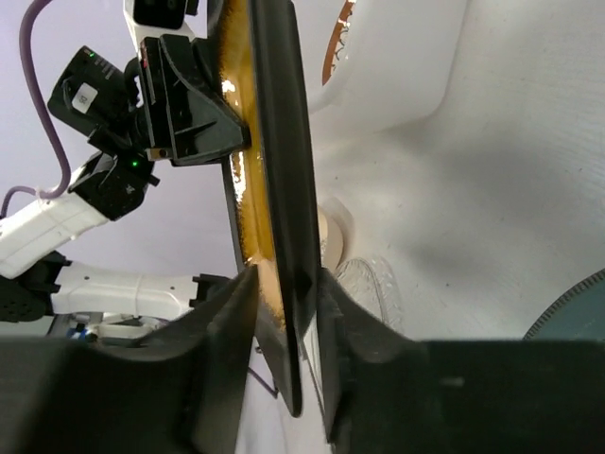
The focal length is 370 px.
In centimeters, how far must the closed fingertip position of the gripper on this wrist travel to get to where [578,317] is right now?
16.2

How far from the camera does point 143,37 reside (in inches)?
11.76

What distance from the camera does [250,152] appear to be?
25.7 cm

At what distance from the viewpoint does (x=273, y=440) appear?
53.9 centimetres

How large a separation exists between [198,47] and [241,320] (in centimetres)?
26.5

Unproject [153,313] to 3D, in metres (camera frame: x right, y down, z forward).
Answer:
(-0.225, 0.122, 0.557)

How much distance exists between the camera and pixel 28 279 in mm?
494

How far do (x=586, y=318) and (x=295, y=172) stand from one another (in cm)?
17.3

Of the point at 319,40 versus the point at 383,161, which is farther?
the point at 319,40

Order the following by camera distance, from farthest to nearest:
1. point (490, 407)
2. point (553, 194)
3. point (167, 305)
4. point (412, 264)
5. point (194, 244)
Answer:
point (194, 244) > point (167, 305) > point (412, 264) > point (553, 194) > point (490, 407)

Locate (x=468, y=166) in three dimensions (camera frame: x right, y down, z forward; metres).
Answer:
(0.144, -0.057, 0.320)

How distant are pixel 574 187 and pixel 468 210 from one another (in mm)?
84

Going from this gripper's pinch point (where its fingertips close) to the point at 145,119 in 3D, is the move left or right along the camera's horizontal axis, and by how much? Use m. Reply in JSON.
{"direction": "left", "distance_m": 0.139}

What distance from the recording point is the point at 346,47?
303mm

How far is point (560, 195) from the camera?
0.237 m

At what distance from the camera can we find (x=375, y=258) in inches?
16.42

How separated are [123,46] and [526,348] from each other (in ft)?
2.674

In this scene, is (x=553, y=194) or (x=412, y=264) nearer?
(x=553, y=194)

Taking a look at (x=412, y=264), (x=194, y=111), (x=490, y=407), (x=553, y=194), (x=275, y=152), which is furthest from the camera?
(x=412, y=264)

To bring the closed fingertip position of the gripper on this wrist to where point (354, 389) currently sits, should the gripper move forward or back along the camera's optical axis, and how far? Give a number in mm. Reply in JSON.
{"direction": "back", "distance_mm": 99}

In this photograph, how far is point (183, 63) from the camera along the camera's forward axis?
0.282m

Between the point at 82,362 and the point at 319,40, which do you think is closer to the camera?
the point at 82,362

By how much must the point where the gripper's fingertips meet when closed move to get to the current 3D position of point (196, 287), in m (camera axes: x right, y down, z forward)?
(-0.163, 0.070, 0.437)

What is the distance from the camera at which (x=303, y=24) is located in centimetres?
64.3

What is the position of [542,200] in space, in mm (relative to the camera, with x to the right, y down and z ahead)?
(162, -21, 248)

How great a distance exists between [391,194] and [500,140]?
14.1 centimetres

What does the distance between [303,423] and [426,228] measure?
0.298 m
